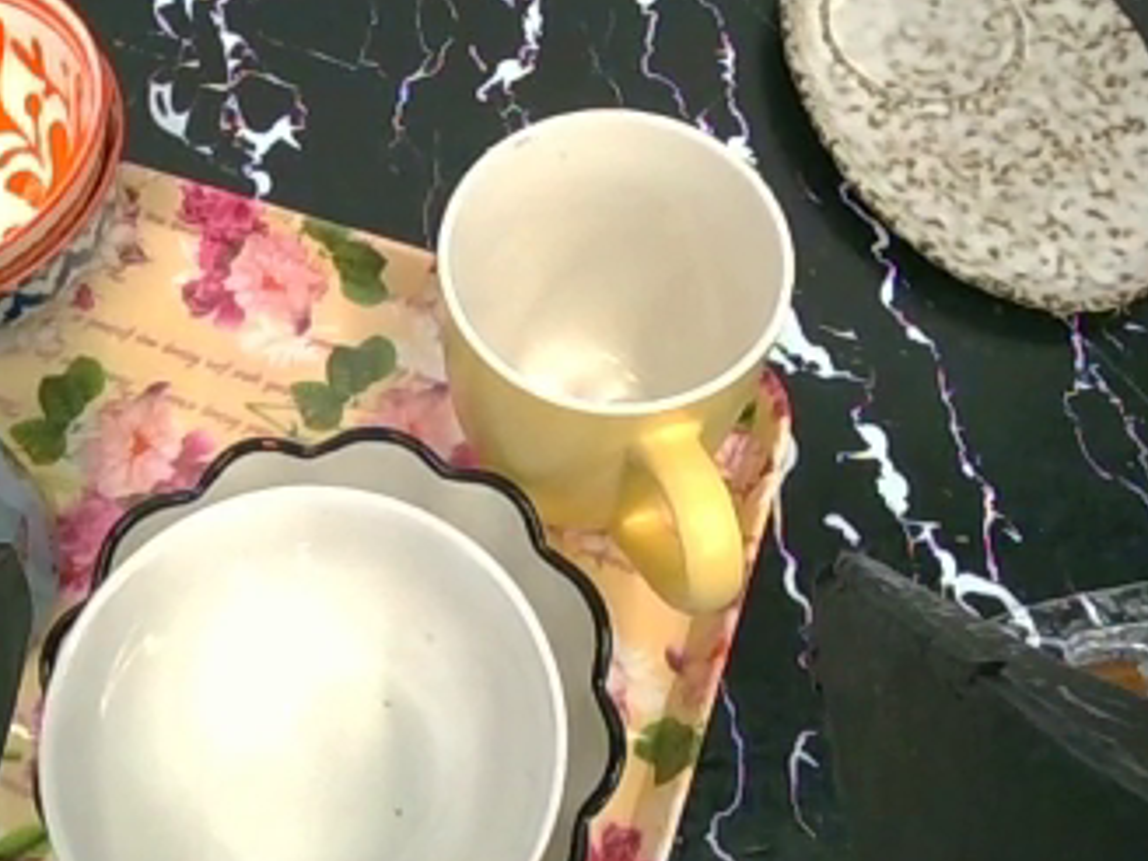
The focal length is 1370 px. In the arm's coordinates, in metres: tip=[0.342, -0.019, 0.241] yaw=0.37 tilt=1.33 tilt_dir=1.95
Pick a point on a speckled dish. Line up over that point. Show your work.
Speckled dish: pixel (988, 99)
Spot straight below the gripper: (461, 848)
Gap right in the picture ≈ 0.171 m
Gap up in the picture ≈ 0.240 m
Picture right, in the arm's axes = (cos(yaw), sin(yaw)) = (cos(0.37), sin(0.37)) = (0.932, 0.362)
Picture up, in the arm's axes = (-sin(yaw), cos(yaw)) = (-0.362, 0.932)
Move = gap right × picture right + gap up × picture up = 0.171 × (0.932, 0.362) + 0.240 × (-0.362, 0.932) = (0.072, 0.286) m
Goal = tip + move = (0.342, -0.019) + (0.072, 0.286) = (0.414, 0.267) m
Distance to move = √(0.072² + 0.286²) = 0.295 m
Lined up before the move (within 0.02 m)? 0.295 ≥ 0.02, so no
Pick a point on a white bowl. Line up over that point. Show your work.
White bowl: pixel (302, 708)
Spot straight below the gripper: (461, 848)
Gap right in the picture ≈ -0.042 m
Gap up in the picture ≈ 0.039 m
Picture right, in the arm's axes = (cos(yaw), sin(yaw)) = (cos(0.37), sin(0.37)) = (0.932, 0.362)
Picture up, in the arm's axes = (-sin(yaw), cos(yaw)) = (-0.362, 0.932)
Move = gap right × picture right + gap up × picture up = -0.042 × (0.932, 0.362) + 0.039 × (-0.362, 0.932) = (-0.053, 0.021) m
Goal = tip + move = (0.342, -0.019) + (-0.053, 0.021) = (0.289, 0.002) m
Distance to move = √((-0.053)² + 0.021²) = 0.057 m
Lined up before the move (within 0.02 m)? 0.057 ≥ 0.02, so no
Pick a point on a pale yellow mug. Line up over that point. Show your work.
Pale yellow mug: pixel (614, 253)
Spot straight below the gripper: (461, 848)
Gap right in the picture ≈ 0.041 m
Gap up in the picture ≈ 0.150 m
Picture right, in the arm's axes = (cos(yaw), sin(yaw)) = (cos(0.37), sin(0.37)) = (0.932, 0.362)
Picture up, in the arm's axes = (-sin(yaw), cos(yaw)) = (-0.362, 0.932)
Move = gap right × picture right + gap up × picture up = 0.041 × (0.932, 0.362) + 0.150 × (-0.362, 0.932) = (-0.016, 0.155) m
Goal = tip + move = (0.342, -0.019) + (-0.016, 0.155) = (0.326, 0.136) m
Distance to move = √((-0.016)² + 0.155²) = 0.156 m
Lined up before the move (within 0.02 m)? 0.156 ≥ 0.02, so no
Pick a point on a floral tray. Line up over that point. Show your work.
Floral tray: pixel (225, 316)
Spot straight below the gripper: (461, 848)
Gap right in the picture ≈ -0.074 m
Gap up in the picture ≈ 0.166 m
Picture right, in the arm's axes = (cos(yaw), sin(yaw)) = (cos(0.37), sin(0.37)) = (0.932, 0.362)
Picture up, in the arm's axes = (-sin(yaw), cos(yaw)) = (-0.362, 0.932)
Move = gap right × picture right + gap up × picture up = -0.074 × (0.932, 0.362) + 0.166 × (-0.362, 0.932) = (-0.129, 0.128) m
Goal = tip + move = (0.342, -0.019) + (-0.129, 0.128) = (0.213, 0.109) m
Distance to move = √((-0.129)² + 0.128²) = 0.182 m
Lined up before the move (within 0.02 m)? 0.182 ≥ 0.02, so no
